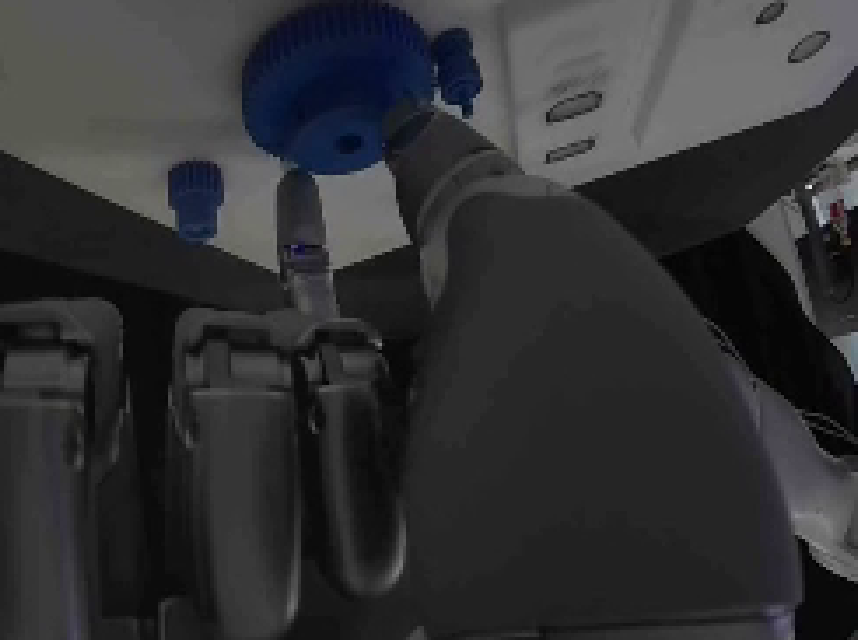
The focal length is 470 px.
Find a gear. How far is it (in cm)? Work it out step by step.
Pixel: (337, 82)
Edges: (271, 155), (395, 7)
Size in pixels = sqrt((395 - 271)**2 + (155 - 7)**2) = 193 px
True size ~ 5.2 cm
Distance from the camera = focal length * true size / size in pixels = 470 * 5.2 / 193 = 12.7 cm
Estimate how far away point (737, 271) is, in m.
1.228
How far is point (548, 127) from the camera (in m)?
0.191
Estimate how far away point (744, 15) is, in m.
0.136
